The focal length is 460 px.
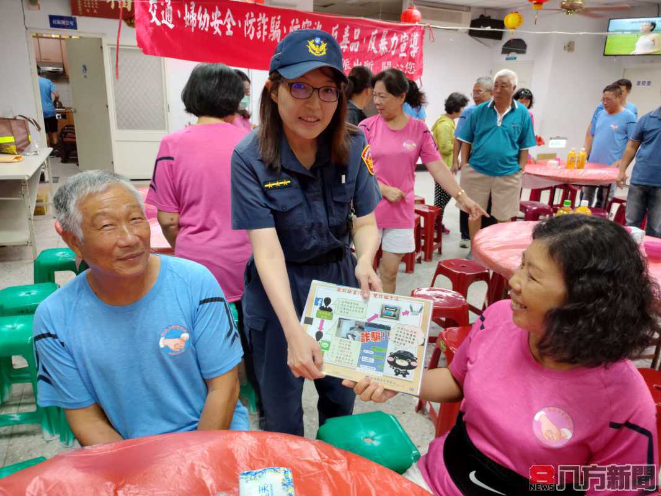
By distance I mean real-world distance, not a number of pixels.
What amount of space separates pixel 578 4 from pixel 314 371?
554 cm

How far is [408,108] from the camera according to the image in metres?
4.93

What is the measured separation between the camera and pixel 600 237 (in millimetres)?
994

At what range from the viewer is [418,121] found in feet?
9.89

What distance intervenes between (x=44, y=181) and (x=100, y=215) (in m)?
7.68

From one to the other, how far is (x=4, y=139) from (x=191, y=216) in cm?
441

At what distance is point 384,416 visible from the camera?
137cm

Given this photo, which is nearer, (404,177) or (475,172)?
(404,177)

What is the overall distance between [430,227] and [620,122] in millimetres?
3176

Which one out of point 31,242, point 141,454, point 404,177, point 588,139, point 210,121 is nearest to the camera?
point 141,454

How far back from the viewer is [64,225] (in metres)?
1.19

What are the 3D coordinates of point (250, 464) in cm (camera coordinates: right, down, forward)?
(-18, 48, 101)

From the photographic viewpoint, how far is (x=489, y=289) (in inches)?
125

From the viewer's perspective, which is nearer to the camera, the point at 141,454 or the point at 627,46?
the point at 141,454

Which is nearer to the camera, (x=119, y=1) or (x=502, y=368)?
(x=502, y=368)

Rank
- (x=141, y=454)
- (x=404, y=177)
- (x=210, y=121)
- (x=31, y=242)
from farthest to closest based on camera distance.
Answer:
(x=31, y=242)
(x=404, y=177)
(x=210, y=121)
(x=141, y=454)

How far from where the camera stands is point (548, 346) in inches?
41.0

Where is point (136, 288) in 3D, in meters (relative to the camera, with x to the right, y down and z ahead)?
(-0.53, 0.11, 1.25)

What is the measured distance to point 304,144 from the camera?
1.46 metres

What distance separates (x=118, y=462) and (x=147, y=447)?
0.06 meters

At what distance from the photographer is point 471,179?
432 cm

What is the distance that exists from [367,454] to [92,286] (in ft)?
2.88

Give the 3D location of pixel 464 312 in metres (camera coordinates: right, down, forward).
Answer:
(0.73, 0.35, 2.49)
